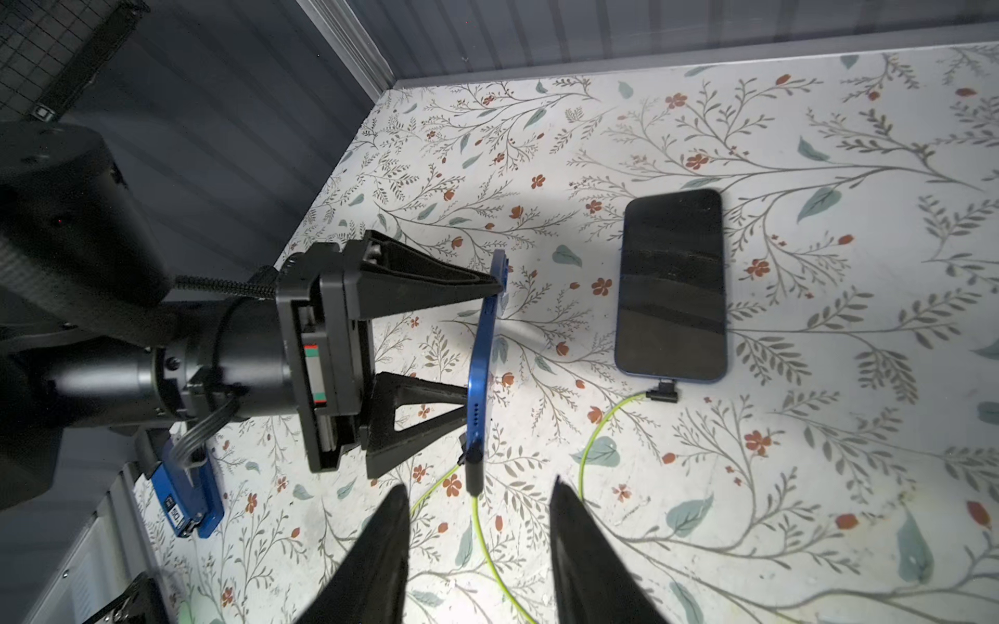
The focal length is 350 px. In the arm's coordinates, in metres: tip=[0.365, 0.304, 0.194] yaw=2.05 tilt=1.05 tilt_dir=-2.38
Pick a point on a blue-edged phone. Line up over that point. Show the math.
Blue-edged phone: at (480, 371)
Spot straight below the gripper: (601, 518)
Gap right in the image ≈ -0.018 m
Gap up in the image ≈ 0.050 m
Image right, in the arm's axes = (cos(yaw), sin(yaw)) = (cos(2.05), sin(2.05)) = (-0.461, 0.887)
Image up, in the arm's axes = (-sin(yaw), cos(yaw)) = (-0.887, -0.461)
Move = gap right × image right + gap up × image up = -0.018 × (-0.461, 0.887) + 0.050 × (-0.887, -0.461) = (-0.036, -0.039) m
New position = tip + move = (0.365, 0.304) + (-0.036, -0.039) = (0.329, 0.265) m
Length of the move = √((-0.036)² + (-0.039)²) = 0.053 m
Lined up before the move (within 0.02 m)? 0.053 ≥ 0.02, so no
